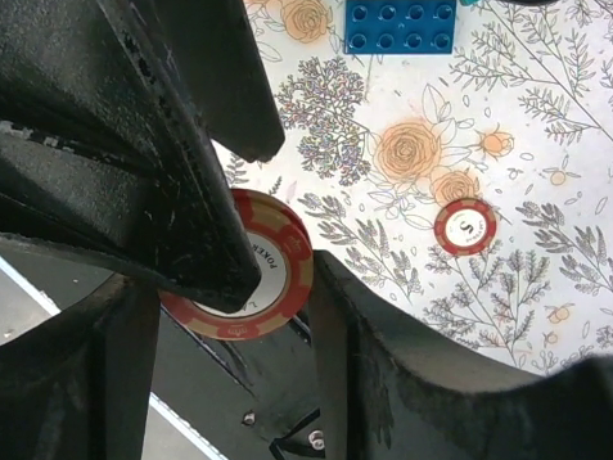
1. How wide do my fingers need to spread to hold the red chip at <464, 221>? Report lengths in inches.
1.6
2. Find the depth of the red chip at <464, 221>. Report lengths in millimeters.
366
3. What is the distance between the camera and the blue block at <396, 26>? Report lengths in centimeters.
32.6
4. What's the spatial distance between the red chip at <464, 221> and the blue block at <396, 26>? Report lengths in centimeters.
13.6
